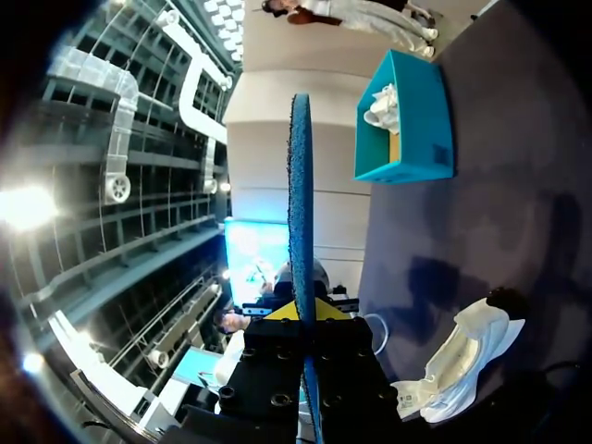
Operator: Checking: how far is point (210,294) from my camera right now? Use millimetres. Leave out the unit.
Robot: 5136
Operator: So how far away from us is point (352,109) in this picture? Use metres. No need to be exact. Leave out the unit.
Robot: 1.49
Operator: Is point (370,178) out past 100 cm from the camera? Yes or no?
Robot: No
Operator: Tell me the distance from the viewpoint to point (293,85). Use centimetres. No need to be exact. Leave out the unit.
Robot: 152
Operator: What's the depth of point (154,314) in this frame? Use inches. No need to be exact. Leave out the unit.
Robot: 121
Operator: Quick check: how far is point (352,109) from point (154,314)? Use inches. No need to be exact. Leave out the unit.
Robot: 206
